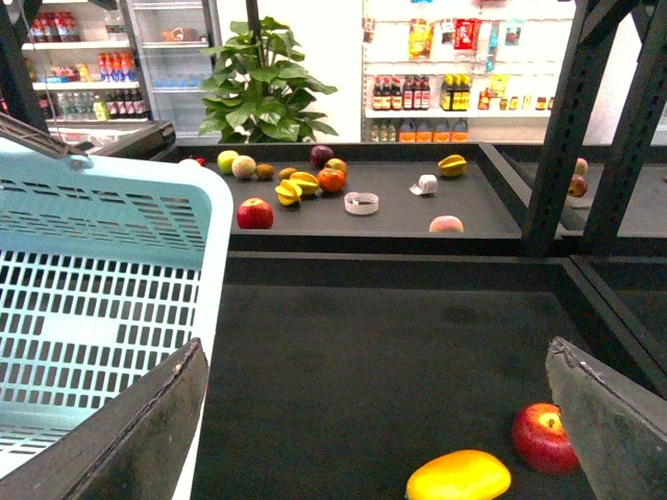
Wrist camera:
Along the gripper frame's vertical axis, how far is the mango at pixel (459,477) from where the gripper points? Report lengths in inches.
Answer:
Down: 14.7 inches.
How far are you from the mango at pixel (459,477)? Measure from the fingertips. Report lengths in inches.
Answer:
Roughly 17.4 inches.
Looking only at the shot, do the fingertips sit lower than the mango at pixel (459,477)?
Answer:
No.
